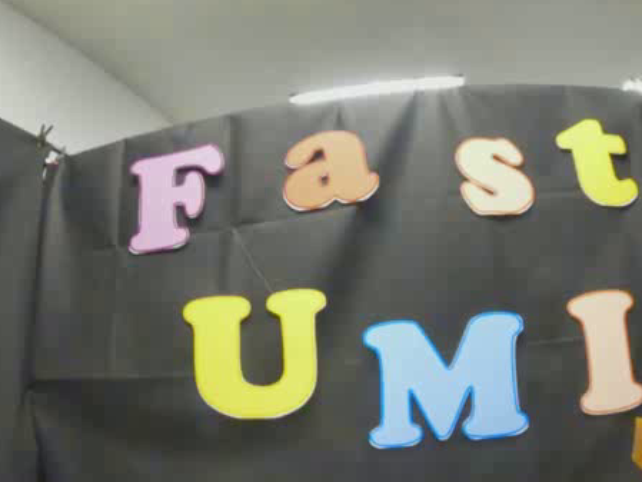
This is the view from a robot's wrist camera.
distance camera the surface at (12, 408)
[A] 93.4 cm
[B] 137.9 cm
[A] 93.4 cm
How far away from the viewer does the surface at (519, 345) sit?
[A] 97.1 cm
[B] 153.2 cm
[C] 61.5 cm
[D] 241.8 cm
[A] 97.1 cm
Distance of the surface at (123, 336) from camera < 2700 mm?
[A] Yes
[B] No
[A] Yes
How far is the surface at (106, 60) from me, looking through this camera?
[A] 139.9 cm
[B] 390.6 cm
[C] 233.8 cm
[C] 233.8 cm
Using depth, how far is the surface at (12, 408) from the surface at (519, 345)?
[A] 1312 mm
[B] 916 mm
[A] 1312 mm
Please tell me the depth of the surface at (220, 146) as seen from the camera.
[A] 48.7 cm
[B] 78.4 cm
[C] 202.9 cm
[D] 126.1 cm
[D] 126.1 cm
